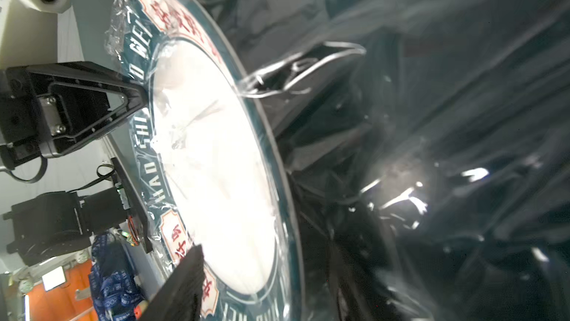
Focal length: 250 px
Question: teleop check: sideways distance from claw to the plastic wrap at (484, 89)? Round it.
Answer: Right 0.05 metres.

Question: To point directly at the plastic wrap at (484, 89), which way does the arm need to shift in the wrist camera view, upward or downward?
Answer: Up.

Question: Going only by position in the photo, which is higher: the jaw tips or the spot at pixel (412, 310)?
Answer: The jaw tips.

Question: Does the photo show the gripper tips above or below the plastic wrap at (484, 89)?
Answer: Below.

